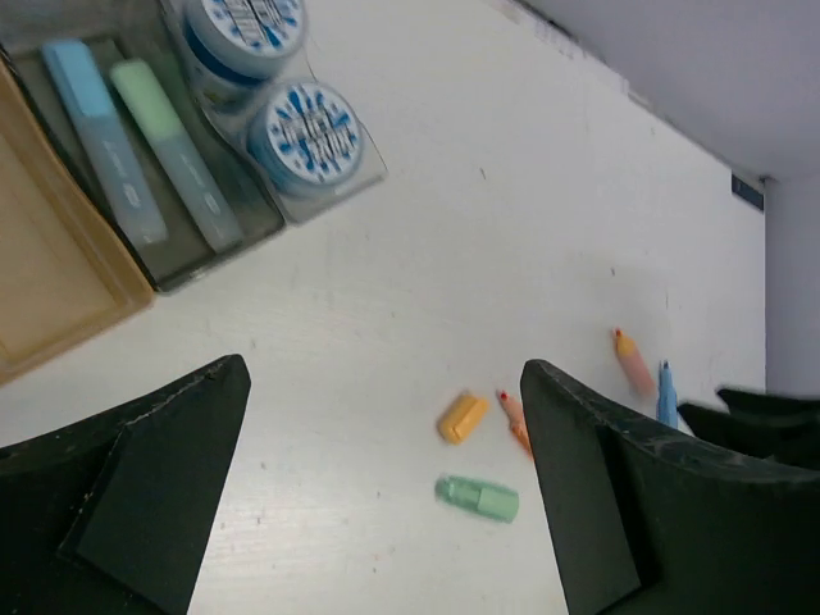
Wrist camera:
the depth at the orange-tan bin seen at [51, 274] (cm)? Format: JSON
Answer:
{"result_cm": 27.6}
I need the width of the blue marker seen at [106, 135]. I need it in cm. Format: JSON
Answer:
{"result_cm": 2.4}
Compute the norm of the vector from the green marker seen at [173, 153] to the blue marker seen at [106, 135]. I need it in cm. Format: JSON
Answer:
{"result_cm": 3.5}
